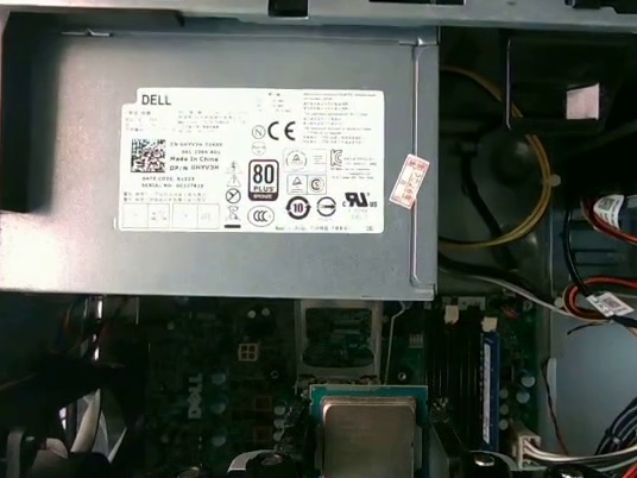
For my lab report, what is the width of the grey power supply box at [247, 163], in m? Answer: about 0.080 metres
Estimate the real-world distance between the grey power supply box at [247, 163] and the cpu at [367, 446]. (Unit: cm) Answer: about 9.5 centimetres
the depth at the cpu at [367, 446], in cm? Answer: about 14.7 centimetres
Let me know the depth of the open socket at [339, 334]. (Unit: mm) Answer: about 278 millimetres
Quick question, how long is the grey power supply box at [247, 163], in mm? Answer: about 119 millimetres
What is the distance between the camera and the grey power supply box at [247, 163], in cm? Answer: about 13.9 centimetres
